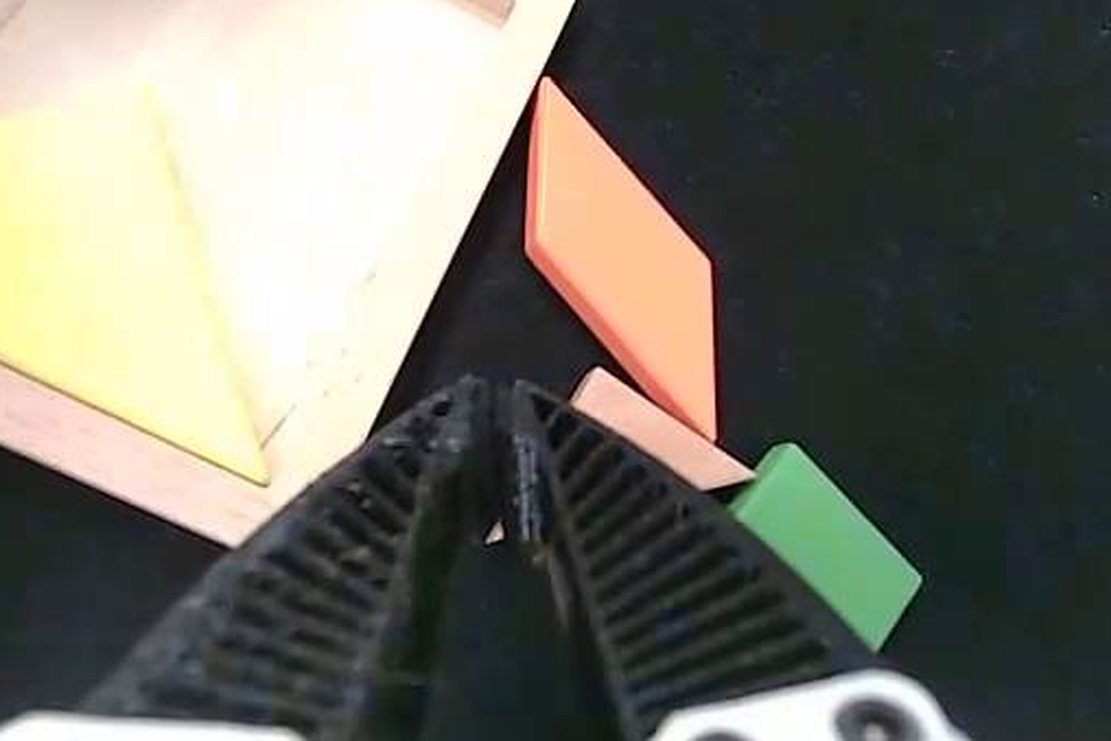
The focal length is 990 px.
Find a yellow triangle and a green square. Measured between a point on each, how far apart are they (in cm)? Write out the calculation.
Yellow triangle: at (44, 250), depth ≈ 15.7 cm
Green square: at (792, 503), depth ≈ 17.3 cm
Gap in the image plane ≈ 12.9 cm
Depth gap = 17.3 − 15.7 = 1.6 cm
Total distance = √(gap in the image plane² + depth gap²) = √(12.9² + 1.6²) = 13.0 cm
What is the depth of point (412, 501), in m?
0.110
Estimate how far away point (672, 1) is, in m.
0.215
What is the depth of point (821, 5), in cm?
22.6
